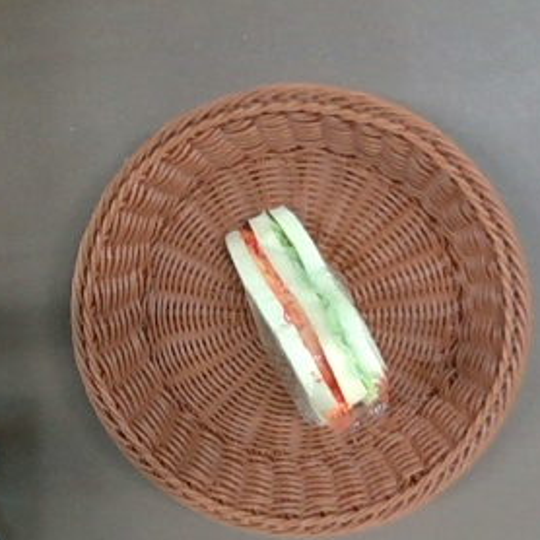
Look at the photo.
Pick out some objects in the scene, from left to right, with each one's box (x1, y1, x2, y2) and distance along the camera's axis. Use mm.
- brown wicker basket: [72, 85, 530, 536]; 532 mm
- sandwich: [225, 206, 387, 431]; 441 mm

